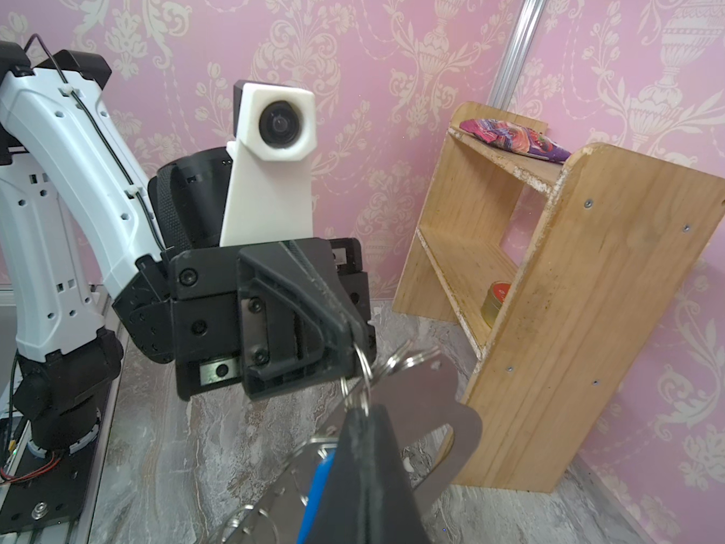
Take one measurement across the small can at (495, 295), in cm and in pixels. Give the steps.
Actual size ≈ 6.2 cm
Opposite edges: (485, 320), (502, 281)
Apparent size = √((502 − 485)² + (320 − 281)²) = 43 px
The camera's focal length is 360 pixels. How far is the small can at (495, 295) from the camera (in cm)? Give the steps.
Distance = focal length × actual size / apparent size = 360 × 6.2 / 43 = 51.9 cm
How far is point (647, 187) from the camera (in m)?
0.38
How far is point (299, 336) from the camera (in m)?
0.17
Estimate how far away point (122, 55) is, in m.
0.58
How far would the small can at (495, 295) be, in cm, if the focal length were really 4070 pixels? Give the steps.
Distance = focal length × actual size / apparent size = 4070 × 6.2 / 43 = 586.8 cm
